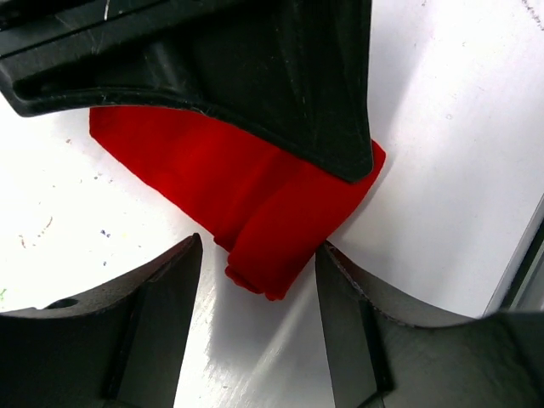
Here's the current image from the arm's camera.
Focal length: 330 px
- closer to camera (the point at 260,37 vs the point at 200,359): point at 260,37
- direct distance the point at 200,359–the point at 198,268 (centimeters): 5.1
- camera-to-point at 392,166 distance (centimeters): 16.3
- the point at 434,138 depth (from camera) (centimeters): 16.3
